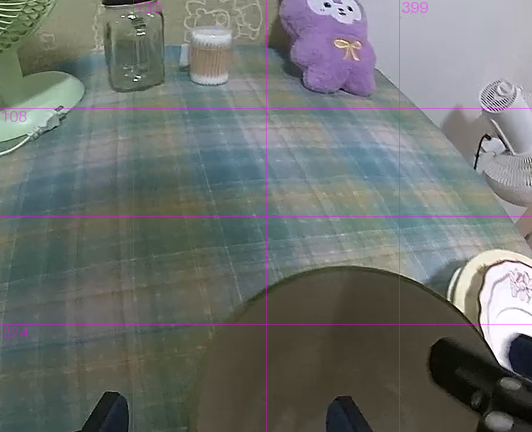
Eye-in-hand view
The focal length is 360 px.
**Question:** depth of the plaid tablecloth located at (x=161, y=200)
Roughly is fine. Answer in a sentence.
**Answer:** In this image, the depth of the plaid tablecloth located at (x=161, y=200) is roughly 30 centimetres.

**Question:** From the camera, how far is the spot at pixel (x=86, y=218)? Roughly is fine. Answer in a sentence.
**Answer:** Seen from the camera, the spot at pixel (x=86, y=218) lies at a depth of 28 centimetres.

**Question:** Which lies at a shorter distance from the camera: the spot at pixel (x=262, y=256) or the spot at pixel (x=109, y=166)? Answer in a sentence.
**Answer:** Between the spot at pixel (x=262, y=256) and the spot at pixel (x=109, y=166), the lens is nearest to the spot at pixel (x=262, y=256).

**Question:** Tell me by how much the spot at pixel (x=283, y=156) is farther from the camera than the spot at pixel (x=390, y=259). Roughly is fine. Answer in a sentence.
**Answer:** The front-to-back separation from the spot at pixel (x=390, y=259) back to the spot at pixel (x=283, y=156) is 8 centimetres.

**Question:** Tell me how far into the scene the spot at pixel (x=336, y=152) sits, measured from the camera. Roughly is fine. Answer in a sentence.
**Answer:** Relative to the camera, the spot at pixel (x=336, y=152) sits at a depth of 39 centimetres.

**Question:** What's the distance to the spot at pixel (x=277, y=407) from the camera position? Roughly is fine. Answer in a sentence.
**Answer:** Judging by eye, the spot at pixel (x=277, y=407) is 13 centimetres from the camera.

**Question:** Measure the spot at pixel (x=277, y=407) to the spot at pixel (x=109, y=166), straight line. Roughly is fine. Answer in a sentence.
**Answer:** As the crow flies, the spot at pixel (x=277, y=407) to the spot at pixel (x=109, y=166) is 28 centimetres.

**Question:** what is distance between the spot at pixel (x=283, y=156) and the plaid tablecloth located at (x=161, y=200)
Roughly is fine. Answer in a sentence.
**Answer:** The plaid tablecloth located at (x=161, y=200) lies at a distance from the spot at pixel (x=283, y=156) of about 14 centimetres.

